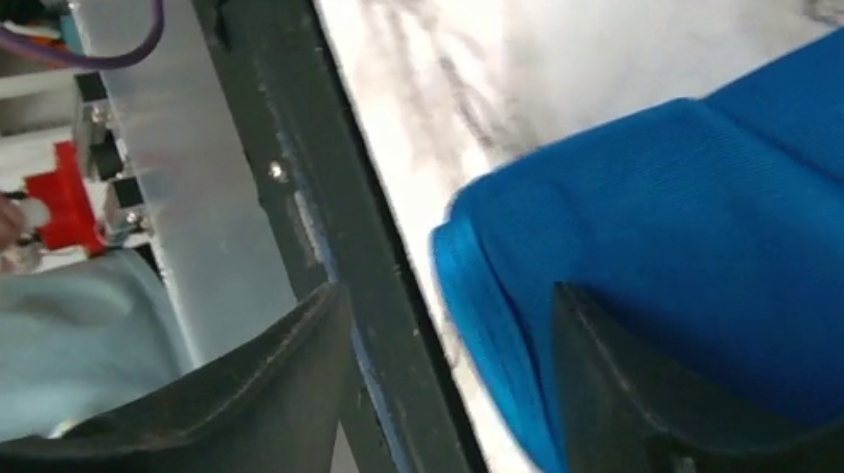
How far is the fingertip position from the cloth at <803, 231> in metres?
Roughly 0.075 meters.
